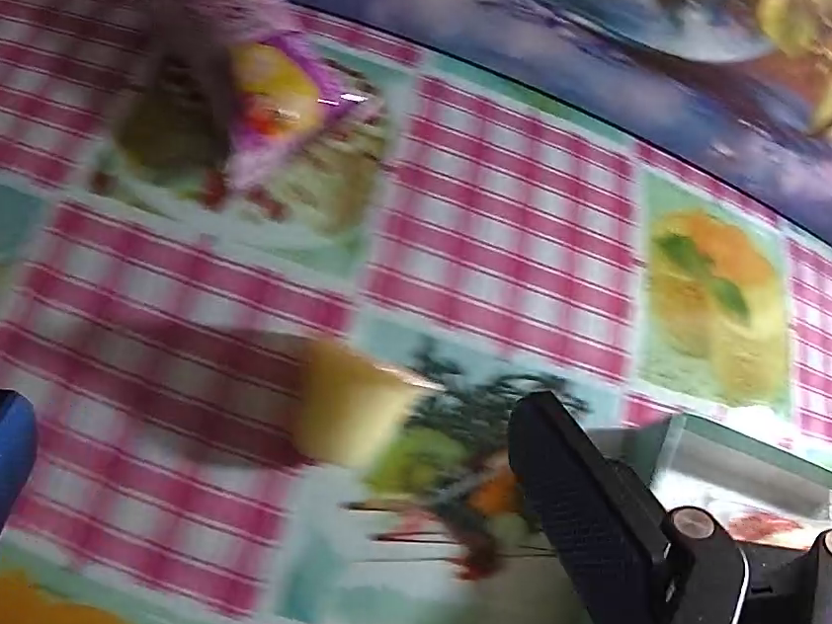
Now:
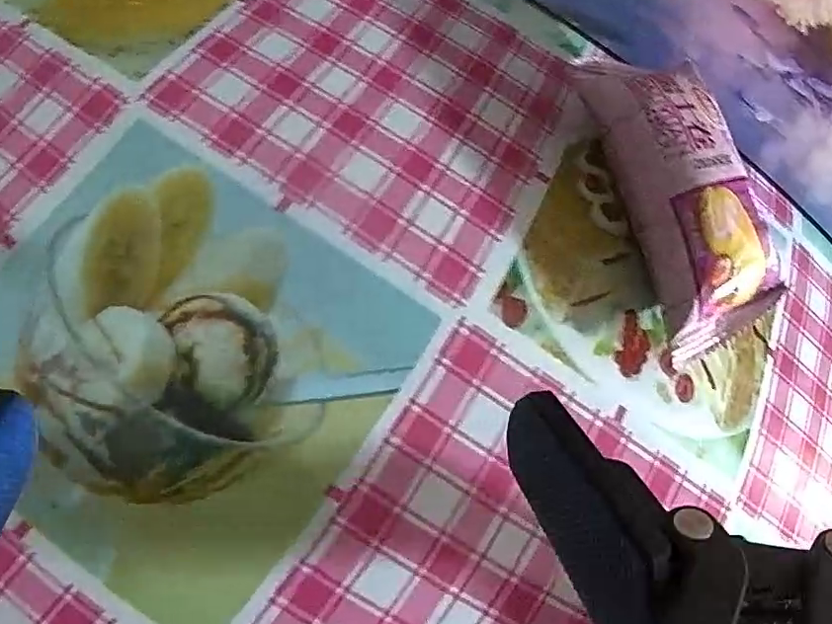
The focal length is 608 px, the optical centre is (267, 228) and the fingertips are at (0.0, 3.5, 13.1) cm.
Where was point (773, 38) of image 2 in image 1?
out of view
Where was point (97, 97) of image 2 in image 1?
out of view
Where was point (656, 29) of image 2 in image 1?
out of view
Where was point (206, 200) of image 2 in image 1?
out of view
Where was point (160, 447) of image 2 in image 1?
out of view
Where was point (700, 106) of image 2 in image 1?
out of view
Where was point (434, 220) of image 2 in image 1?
[45, 140]
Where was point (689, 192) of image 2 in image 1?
[222, 58]
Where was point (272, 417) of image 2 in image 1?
out of view
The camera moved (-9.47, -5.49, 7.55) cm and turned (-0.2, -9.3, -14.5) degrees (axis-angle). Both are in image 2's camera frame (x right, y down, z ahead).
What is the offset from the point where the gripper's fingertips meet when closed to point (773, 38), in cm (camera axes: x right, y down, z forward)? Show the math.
Match in image 1: out of view, so can't triangulate
Depth by eye ~ 17.0 cm
Right of the camera ~ 20.1 cm
Down from the camera ~ -7.6 cm
From the fingertips = (right, down, depth) - fingertips = (20.1, -7.6, 17.0) - (0.0, 3.5, 13.1) = (20.1, -11.1, 3.9) cm
If I closed now, would that point be between the fingertips? no
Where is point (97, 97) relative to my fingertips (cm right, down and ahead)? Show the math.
Match in image 1: out of view, so can't triangulate
Depth by eye ~ 19.7 cm
Right of the camera ~ -5.8 cm
Down from the camera ~ -4.5 cm
From the fingertips = (right, down, depth) - fingertips = (-5.8, -4.5, 19.7) - (0.0, 3.5, 13.1) = (-5.8, -8.0, 6.6) cm
If I closed now, would that point be between the fingertips? no
